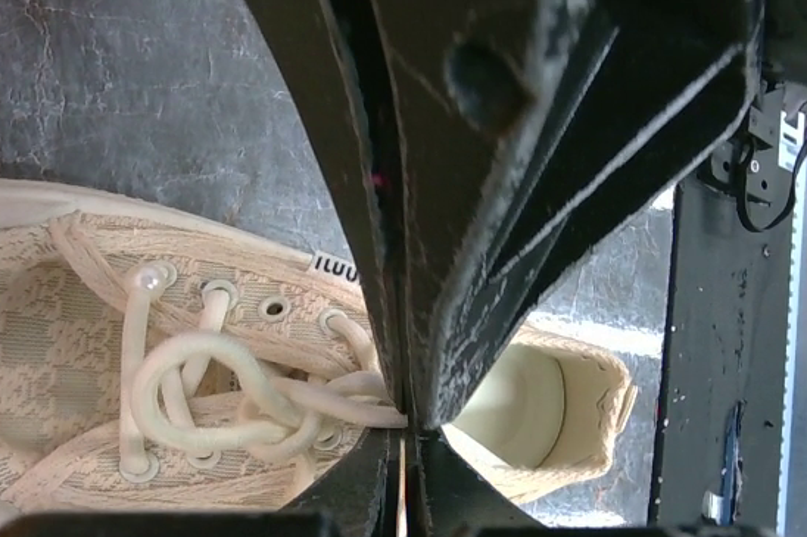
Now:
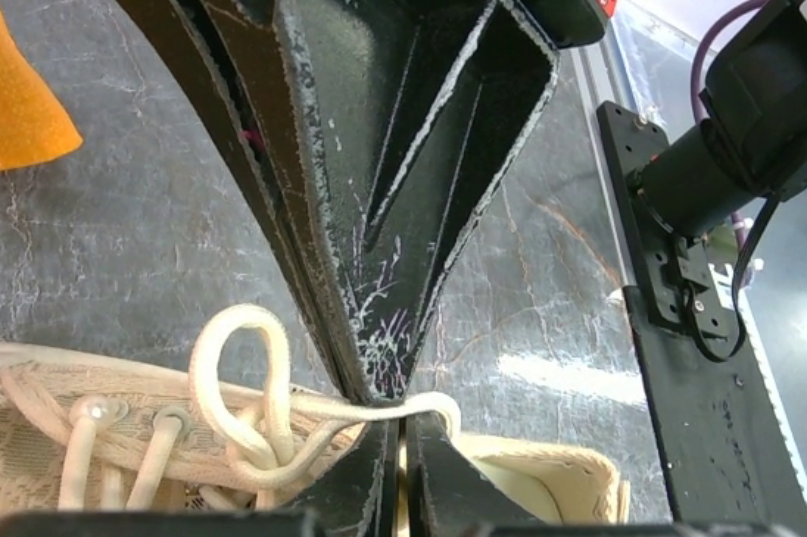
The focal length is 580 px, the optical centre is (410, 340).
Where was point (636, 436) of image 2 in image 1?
[650, 298]
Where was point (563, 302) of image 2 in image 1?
hidden
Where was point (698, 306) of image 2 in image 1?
[754, 167]
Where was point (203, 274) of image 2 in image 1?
[239, 89]
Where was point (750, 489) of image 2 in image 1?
[739, 356]
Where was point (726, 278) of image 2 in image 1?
[794, 131]
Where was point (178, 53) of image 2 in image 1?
moved
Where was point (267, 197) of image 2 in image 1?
moved
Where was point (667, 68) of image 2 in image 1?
out of view
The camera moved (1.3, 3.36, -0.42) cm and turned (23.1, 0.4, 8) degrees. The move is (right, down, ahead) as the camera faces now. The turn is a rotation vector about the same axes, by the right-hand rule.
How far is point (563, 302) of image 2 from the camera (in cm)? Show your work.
Match in image 1: hidden, so can't triangulate
Depth by eye ≈ 33.3 cm
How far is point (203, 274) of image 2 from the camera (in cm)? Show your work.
Match in image 1: (239, 89)
Lens distortion: small
Without the rotation = (239, 89) rotated by (-23.1, -0.4, -8) degrees = (232, 360)
Disparity in y = 360 - 274 = 86 px
Pixels from centre = 360 - 340 = 20 px
Depth = (focal length · move down - pixels from centre · move ahead) / disparity = (580 · 3.36 - 20 · (-0.42)) / 86 = (1948.8 - (-8.4)) / 86 = 1957.2 / 86 = 22.8 cm
